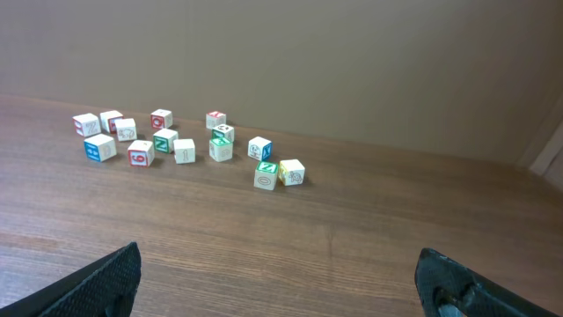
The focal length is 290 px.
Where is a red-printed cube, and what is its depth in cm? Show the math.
Location: (140, 153)
Edge pixels: (141, 140), (141, 165)
Apparent size = 165 - 140 = 25 px
Actual size ≈ 4.0 cm
Depth = focal length · actual size / apparent size = 290 · 4.0 / 25 = 46.4 cm
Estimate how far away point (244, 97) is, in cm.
60.4
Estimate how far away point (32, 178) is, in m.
0.385
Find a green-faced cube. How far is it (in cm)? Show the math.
Location: (164, 140)
Edge pixels: (165, 129), (165, 152)
Apparent size = 152 - 129 = 23 px
Actual size ≈ 4.1 cm
Depth = focal length · actual size / apparent size = 290 · 4.1 / 23 = 51.7 cm
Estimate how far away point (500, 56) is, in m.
0.536
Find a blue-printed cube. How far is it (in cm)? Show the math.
Location: (99, 147)
Edge pixels: (96, 135), (104, 160)
Apparent size = √((104 - 96)² + (160 - 135)²) = 26 px
Actual size ≈ 4.2 cm
Depth = focal length · actual size / apparent size = 290 · 4.2 / 26 = 46.8 cm
